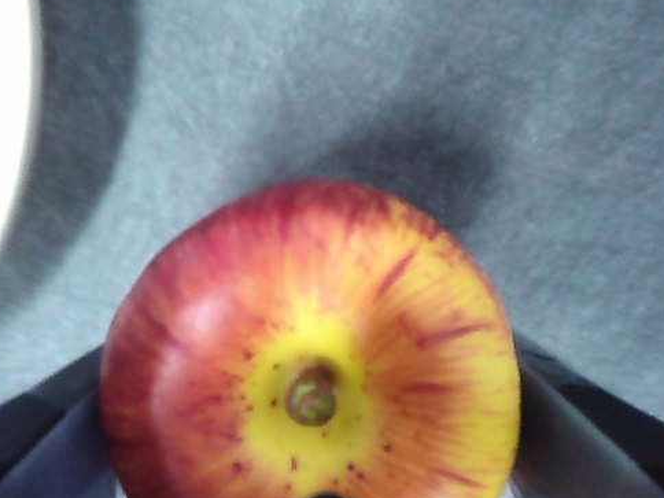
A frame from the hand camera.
Could you work out the distance between pixel column 290, row 325 and the apple at pixel column 307, row 357 in cm? Reply in plain English. Straight line: 0.5 centimeters.
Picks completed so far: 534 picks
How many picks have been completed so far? 534 picks
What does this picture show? It shows a close-up from above of a red and yellow apple between dark gripper fingers, over a grey surface.
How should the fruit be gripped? Gently, to avoid bruising it.
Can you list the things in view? There is a red and yellow fruit that looks like an apple, dark gripper fingers, a grey surface and part of a white object at the left edge.
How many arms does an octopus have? Eight arms.
